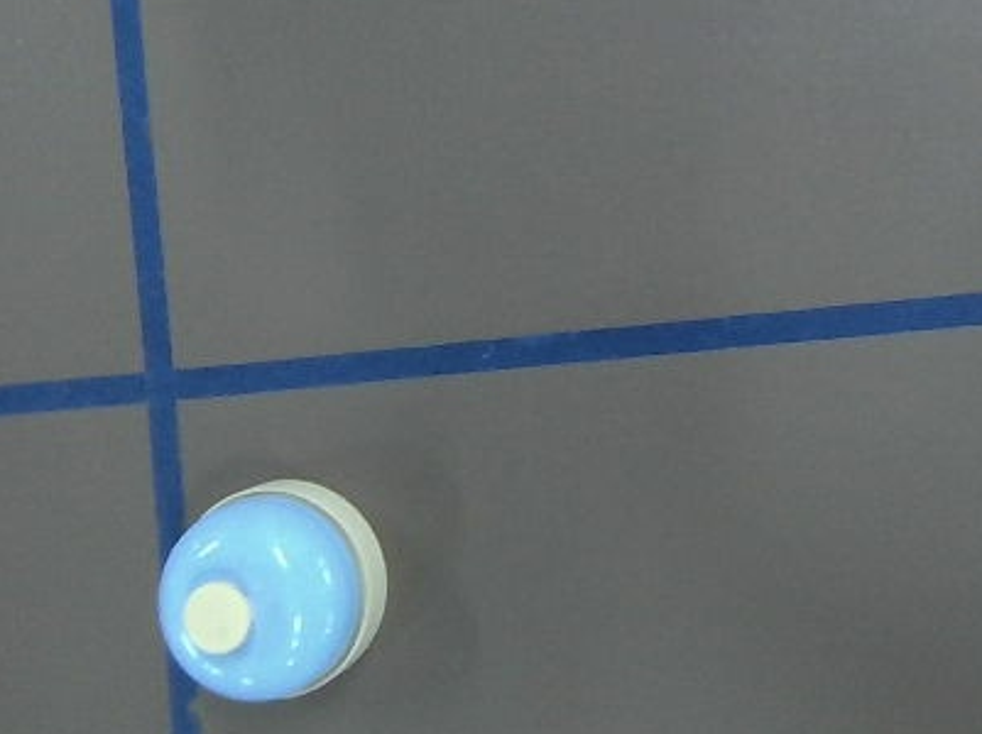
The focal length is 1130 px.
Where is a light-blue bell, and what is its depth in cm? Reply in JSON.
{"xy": [275, 578], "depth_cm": 32.2}
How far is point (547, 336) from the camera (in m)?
0.349
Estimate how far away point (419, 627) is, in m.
0.352
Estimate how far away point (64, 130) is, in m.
0.373
